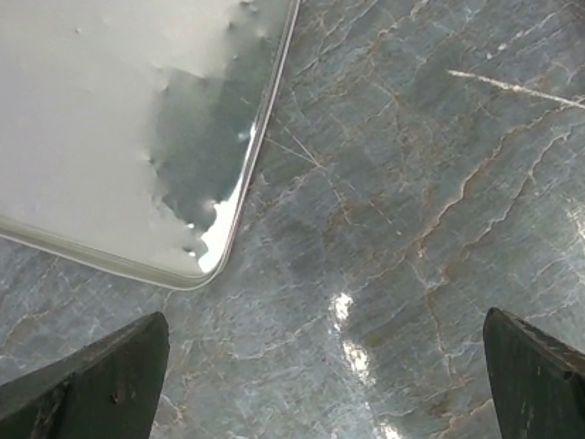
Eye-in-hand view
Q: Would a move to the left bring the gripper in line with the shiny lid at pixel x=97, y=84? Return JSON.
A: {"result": true}
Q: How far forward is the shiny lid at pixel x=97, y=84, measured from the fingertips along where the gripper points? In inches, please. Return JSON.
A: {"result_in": 6.6}
